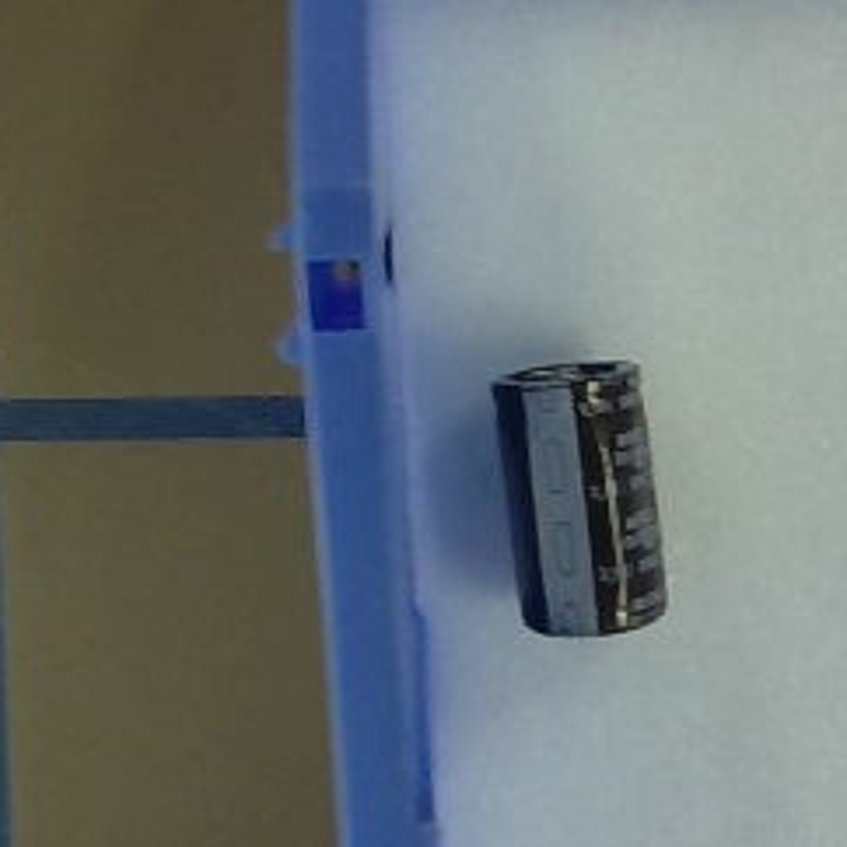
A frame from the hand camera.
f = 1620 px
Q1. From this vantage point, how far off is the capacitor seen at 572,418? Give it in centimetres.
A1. about 34.3 cm

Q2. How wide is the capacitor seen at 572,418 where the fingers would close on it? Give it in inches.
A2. about 1.2 in

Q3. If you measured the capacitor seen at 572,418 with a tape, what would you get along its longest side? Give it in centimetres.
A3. about 5.8 cm

